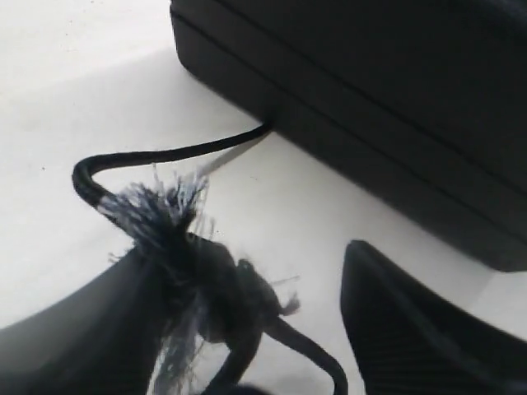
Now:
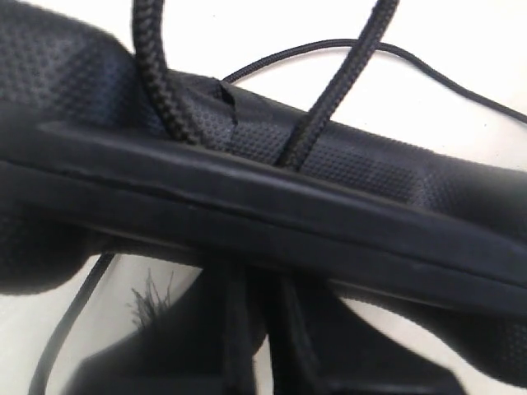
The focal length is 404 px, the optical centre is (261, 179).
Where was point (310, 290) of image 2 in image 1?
on the gripper
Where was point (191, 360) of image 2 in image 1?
on the gripper
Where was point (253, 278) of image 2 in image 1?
on the gripper
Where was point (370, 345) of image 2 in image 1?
on the gripper
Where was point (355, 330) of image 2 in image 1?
on the gripper
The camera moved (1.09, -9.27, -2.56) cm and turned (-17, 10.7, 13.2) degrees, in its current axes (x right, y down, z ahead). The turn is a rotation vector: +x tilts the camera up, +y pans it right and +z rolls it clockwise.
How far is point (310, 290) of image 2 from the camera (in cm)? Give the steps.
Match in image 1: it moves with the camera, so can't triangulate
Depth by eye ≈ 8.6 cm
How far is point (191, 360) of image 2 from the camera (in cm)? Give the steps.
Match in image 1: it moves with the camera, so can't triangulate
Depth by eye ≈ 5.8 cm
